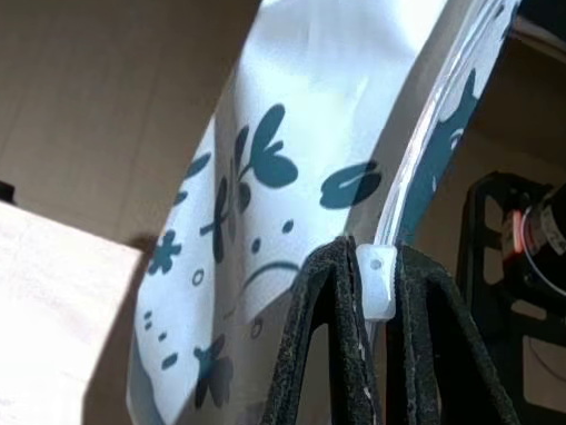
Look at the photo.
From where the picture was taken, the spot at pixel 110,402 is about 28.8cm away.
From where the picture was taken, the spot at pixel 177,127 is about 132.0cm away.
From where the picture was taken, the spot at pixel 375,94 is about 14.2cm away.
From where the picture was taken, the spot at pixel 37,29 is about 129.3cm away.
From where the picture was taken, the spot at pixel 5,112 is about 118.7cm away.
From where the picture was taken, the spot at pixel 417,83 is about 13.7cm away.
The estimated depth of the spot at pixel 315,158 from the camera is 14.5cm.
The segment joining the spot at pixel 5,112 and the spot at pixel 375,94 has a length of 114.9cm.
